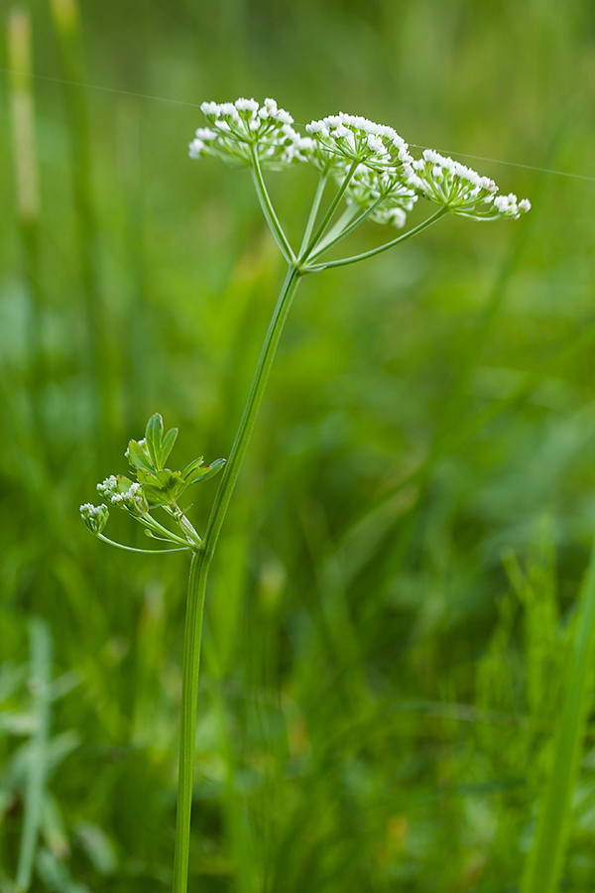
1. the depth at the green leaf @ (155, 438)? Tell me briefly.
It's about 0.218 m away.
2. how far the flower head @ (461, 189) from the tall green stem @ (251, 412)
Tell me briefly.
Around 0.055 m, point to point.
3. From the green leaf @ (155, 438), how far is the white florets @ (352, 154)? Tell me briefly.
I'd say 0.060 m.
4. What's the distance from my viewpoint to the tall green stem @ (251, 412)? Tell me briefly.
Roughly 0.206 m from the viewpoint.
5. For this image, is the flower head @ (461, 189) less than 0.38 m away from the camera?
yep
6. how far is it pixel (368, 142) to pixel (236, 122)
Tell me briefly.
I'd say 0.028 m.
